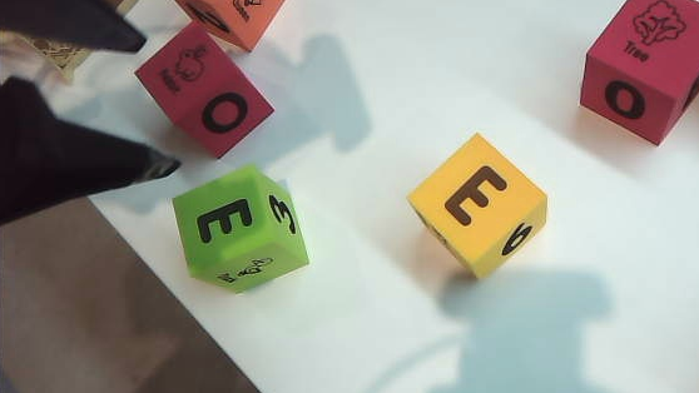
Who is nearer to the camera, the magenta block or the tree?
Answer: The tree
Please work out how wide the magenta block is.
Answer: 5.0 cm
